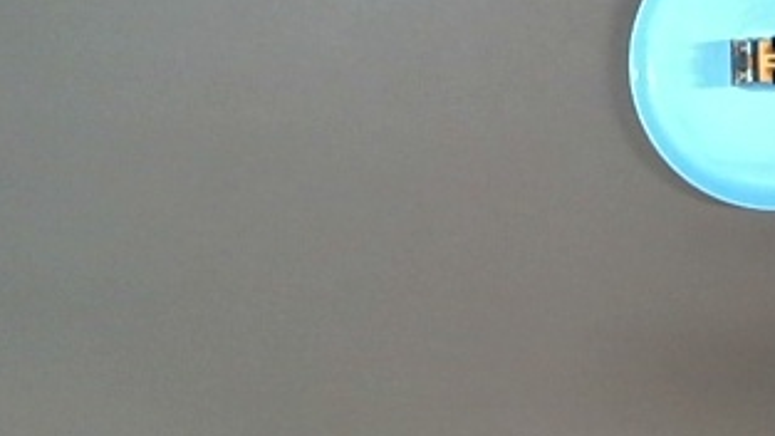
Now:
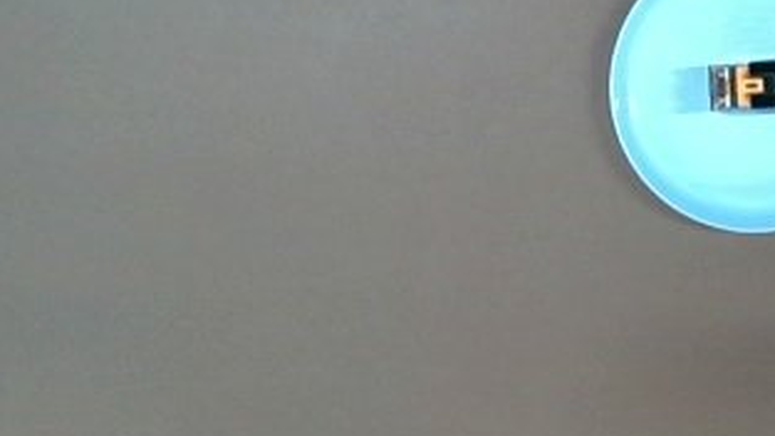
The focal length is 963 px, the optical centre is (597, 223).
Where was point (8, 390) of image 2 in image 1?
[9, 358]
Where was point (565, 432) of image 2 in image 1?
[576, 410]
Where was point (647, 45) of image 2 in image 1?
[668, 18]
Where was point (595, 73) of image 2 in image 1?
[614, 45]
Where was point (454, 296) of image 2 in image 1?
[465, 270]
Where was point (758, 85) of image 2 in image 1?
out of view
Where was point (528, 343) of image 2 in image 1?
[540, 319]
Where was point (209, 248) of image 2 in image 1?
[216, 217]
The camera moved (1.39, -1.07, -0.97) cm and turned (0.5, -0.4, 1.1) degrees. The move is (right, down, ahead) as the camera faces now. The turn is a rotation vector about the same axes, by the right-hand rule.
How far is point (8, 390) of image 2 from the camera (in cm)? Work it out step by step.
Same point in image 1: (9, 358)
Lens distortion: small
With the camera's turn undone = (9, 358) rotated by (-0.5, 0.4, -1.1) degrees = (20, 377)
Parallax in y = 377 - 390 = -13 px
Pixels from centre = 377 - 223 = 154 px
Depth = (focal length · move down - pixels from centre · move ahead) / parallax = (963 · (-1.07) - 154 · (-0.97)) / (-13) = (-1030.41 - (-149.38)) / (-13) = -881.03 / (-13) = 67.8 cm
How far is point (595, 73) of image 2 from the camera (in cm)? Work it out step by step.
Same point in image 1: (614, 45)
Lens distortion: small
With the camera's turn undone = (614, 45) rotated by (-0.5, 0.4, -1.1) degrees = (617, 53)
Parallax in x = 617 - 595 = 22 px
Pixels from centre = 617 - 597 = 20 px
Depth = (focal length · move right - pixels from centre · move ahead) / parallax = (963 · 1.39 - 20 · (-0.97)) / 22 = (1338.57 - (-19.4)) / 22 = 1357.97 / 22 = 61.7 cm
